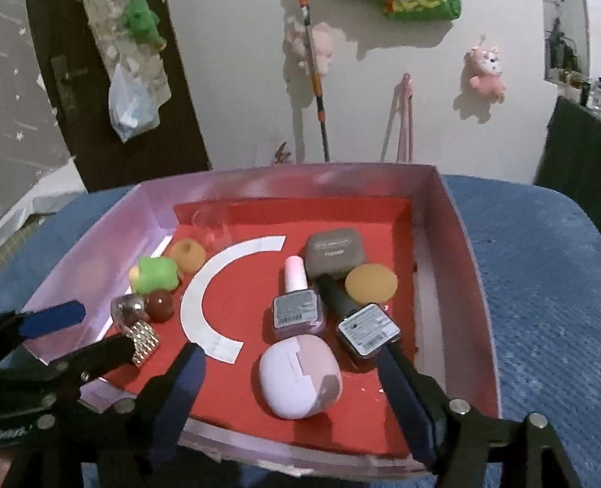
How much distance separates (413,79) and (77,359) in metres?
1.401

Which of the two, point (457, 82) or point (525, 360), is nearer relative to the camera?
point (525, 360)

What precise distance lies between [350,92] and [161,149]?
0.885 metres

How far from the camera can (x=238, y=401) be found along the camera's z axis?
166 mm

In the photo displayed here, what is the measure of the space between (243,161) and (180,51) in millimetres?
721

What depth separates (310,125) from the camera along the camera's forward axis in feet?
4.493

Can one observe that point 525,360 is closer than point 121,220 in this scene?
Yes

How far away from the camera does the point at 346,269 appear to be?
222 mm

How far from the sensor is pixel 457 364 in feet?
0.455

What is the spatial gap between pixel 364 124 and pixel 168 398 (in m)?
1.413

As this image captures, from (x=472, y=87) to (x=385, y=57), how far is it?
1.282ft

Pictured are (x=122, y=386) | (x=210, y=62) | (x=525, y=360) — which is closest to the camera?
(x=525, y=360)

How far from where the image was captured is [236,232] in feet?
1.005

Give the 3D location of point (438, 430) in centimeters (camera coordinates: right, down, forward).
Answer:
(3.7, 4.8, 6.1)

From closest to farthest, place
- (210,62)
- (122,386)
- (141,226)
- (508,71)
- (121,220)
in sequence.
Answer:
(122,386)
(121,220)
(141,226)
(508,71)
(210,62)

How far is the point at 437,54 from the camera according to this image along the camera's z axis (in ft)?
3.254

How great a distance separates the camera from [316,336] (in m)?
0.176

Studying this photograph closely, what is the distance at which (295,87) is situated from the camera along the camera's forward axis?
125.7 centimetres

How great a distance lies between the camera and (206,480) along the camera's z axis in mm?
125

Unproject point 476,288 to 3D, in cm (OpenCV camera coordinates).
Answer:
(8.9, 2.0, 13.0)

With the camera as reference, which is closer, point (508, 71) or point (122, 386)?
point (122, 386)

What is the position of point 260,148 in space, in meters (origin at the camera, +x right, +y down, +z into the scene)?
(-0.209, -0.507, 1.517)

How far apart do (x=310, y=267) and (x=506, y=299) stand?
163 millimetres
